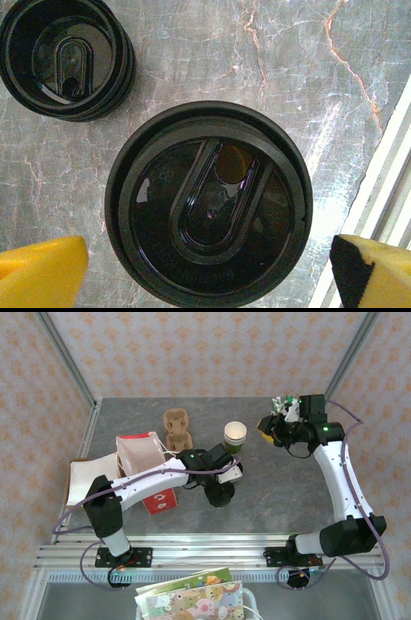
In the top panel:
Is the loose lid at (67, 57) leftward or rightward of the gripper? From what I can see, left.
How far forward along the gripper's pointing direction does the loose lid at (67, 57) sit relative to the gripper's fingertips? Estimated 5.0 inches.
